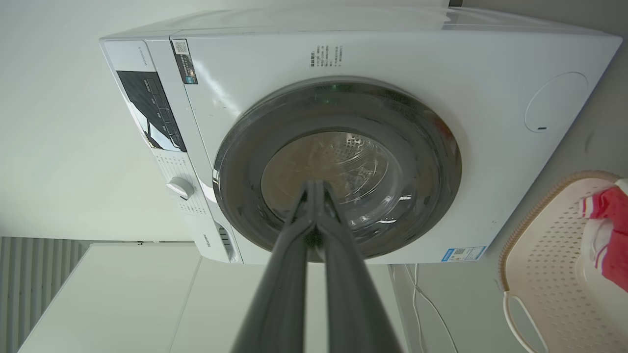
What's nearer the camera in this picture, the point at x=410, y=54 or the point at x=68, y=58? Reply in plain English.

The point at x=410, y=54 and the point at x=68, y=58 differ in depth, and the closer of them is the point at x=410, y=54.

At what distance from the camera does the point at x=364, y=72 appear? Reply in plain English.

As far as I can tell, the point at x=364, y=72 is 37.6 cm from the camera.

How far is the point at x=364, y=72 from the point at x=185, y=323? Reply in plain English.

The Euclidean distance from the point at x=364, y=72 to the point at x=185, y=323 measures 131.0 cm.

